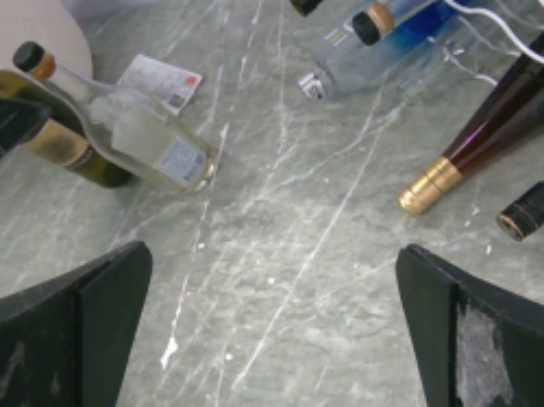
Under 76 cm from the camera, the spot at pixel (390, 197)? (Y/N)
Y.

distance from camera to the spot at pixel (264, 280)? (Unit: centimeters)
49 cm.

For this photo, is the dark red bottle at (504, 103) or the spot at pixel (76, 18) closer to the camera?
The dark red bottle at (504, 103).

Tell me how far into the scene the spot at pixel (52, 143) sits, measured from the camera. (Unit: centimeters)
51 cm.

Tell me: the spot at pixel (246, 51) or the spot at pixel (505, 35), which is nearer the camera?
The spot at pixel (505, 35).

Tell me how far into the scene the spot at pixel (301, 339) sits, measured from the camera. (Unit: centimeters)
44 cm.

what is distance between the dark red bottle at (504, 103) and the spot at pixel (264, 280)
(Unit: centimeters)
30 cm.

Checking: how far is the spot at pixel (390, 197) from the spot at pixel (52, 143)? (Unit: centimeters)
39 cm.

